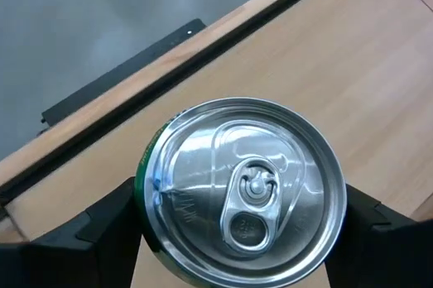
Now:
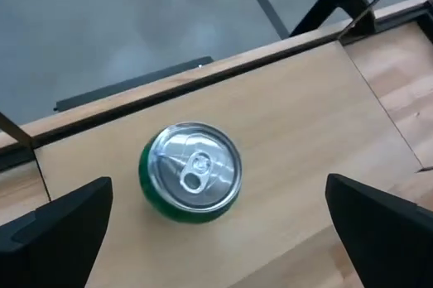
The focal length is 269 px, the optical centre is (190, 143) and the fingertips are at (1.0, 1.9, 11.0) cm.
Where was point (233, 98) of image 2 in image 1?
[253, 67]
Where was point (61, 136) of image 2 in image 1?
[41, 176]
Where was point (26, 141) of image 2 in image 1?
out of view
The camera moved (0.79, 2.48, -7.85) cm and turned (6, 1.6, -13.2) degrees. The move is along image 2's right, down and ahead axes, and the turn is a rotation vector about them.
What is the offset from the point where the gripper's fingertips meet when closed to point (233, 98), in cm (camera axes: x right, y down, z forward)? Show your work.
In image 1: (253, 67)
Lens distortion: small
With the camera's turn undone = (253, 67) rotated by (-6, -1.6, 13.2) degrees = (256, 112)
Disparity in x = 256 − 233 = 23 px
Pixels from centre = 256 − 190 = 66 px
Depth = (focal length × move right − pixels from centre × move ahead) / disparity = (269 × 0.79 − 66 × (-7.85)) / 23 = (212.51 − (-518.1)) / 23 = 730.61 / 23 = 31.8 cm
Right of the camera = (x − centre x) × depth / focal length = (233 − 190) × 31.8 / 269 = 5.1 cm
Down from the camera = (y − centre y) × depth / focal length = (98 − 143) × 31.8 / 269 = -5.3 cm
From the fingertips = (right, down, depth) − fingertips = (5.1, -5.3, 31.8) − (1.0, 1.9, 11.0) = (4.1, -7.2, 20.8) cm
Between the fingers? no
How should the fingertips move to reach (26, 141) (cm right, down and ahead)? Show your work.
In image 1: out of view, so can't triangulate
Depth by eye ≈ 24.3 cm
Right of the camera ≈ -15.0 cm
Down from the camera ≈ -0.2 cm
From the fingertips = (right, down, depth) − fingertips = (-15.0, -0.2, 24.3) − (1.0, 1.9, 11.0) = (-16.0, -2.1, 13.3) cm
Between the fingers? no
